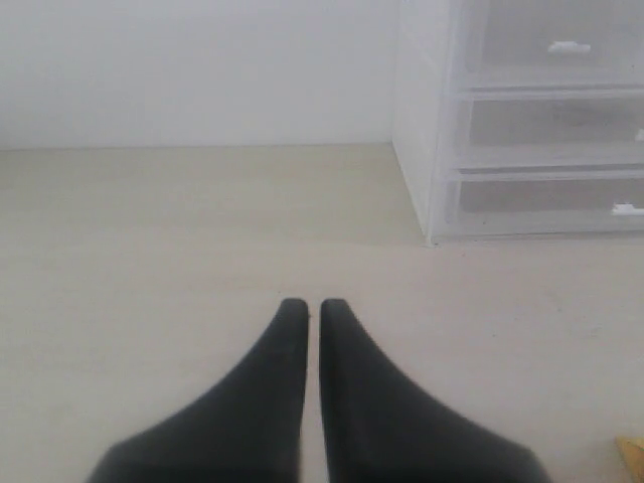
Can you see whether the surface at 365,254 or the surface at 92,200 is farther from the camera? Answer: the surface at 92,200
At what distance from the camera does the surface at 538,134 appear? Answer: around 17.2 inches
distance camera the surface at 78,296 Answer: around 16.8 inches
